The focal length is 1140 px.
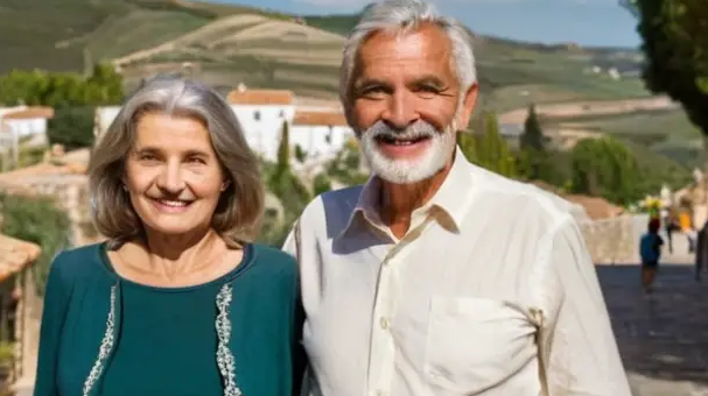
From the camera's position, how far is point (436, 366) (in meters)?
2.21

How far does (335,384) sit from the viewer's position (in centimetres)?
228

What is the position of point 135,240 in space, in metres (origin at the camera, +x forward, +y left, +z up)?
(2.46, 0.47, -0.09)

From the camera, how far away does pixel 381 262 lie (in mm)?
2279

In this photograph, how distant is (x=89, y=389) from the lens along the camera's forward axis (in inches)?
87.0

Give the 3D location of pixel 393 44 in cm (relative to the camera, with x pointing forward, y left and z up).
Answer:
(226, -8, 30)

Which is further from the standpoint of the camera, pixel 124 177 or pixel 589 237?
pixel 589 237

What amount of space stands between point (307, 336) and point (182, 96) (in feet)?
1.82

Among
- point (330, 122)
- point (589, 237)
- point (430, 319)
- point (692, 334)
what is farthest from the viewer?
point (330, 122)

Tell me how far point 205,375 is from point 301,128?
2623 inches

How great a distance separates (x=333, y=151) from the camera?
55545 mm

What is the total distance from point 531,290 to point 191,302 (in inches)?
26.5

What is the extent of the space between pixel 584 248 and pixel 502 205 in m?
0.18

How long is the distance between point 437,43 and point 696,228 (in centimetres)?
3332

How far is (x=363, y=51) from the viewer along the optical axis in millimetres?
2297

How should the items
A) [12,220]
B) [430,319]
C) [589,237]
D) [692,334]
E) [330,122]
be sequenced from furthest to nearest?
[330,122], [589,237], [12,220], [692,334], [430,319]

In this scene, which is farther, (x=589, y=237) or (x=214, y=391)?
(x=589, y=237)

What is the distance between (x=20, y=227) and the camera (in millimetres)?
20252

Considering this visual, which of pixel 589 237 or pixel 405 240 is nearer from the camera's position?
pixel 405 240

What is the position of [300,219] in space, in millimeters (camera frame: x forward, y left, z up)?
(2557, 121, -49)

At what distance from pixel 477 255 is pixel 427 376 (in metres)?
0.26

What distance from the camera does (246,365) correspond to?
2242mm

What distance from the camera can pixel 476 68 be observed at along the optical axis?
7.82ft
